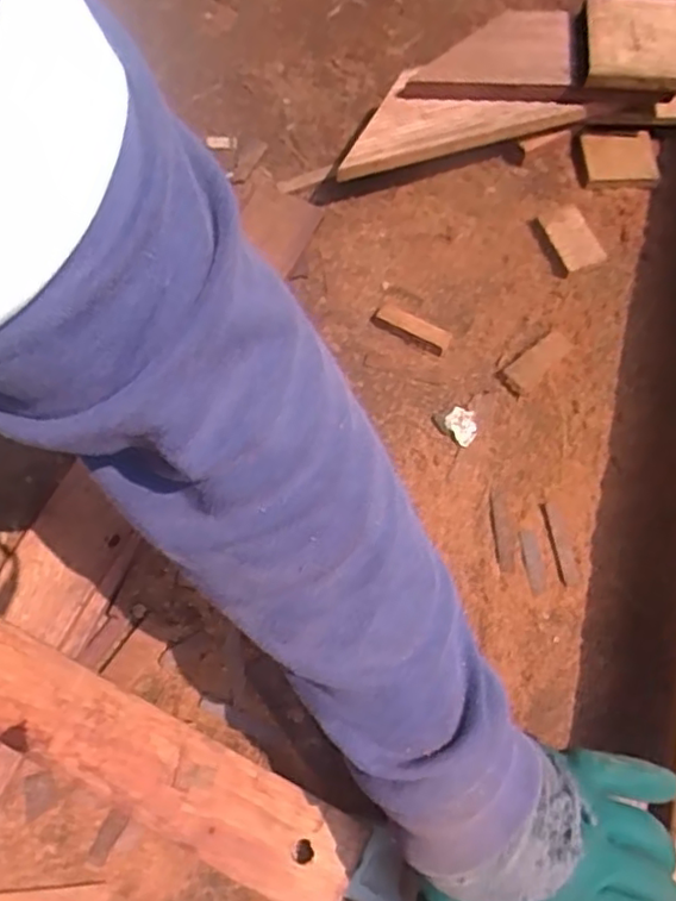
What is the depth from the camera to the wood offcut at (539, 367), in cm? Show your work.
Edges: (507, 388), (567, 337)
Real span parallel to the image plane ≈ 6.6 cm
Span in pixels = √((567 − 507)² + (388 − 337)²) = 79 px
Focal length ≈ 710 px
Depth = focal length × real span ÷ span in pixels = 710 × 6.6 ÷ 79 = 59.3 cm
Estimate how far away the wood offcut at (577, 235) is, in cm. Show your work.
Edges: (556, 211), (589, 267)
Real span parallel to the image plane ≈ 5.9 cm
Span in pixels = √((589 − 556)² + (267 − 211)²) = 65 px
Depth = focal length × real span ÷ span in pixels = 710 × 5.9 ÷ 65 = 64.4 cm
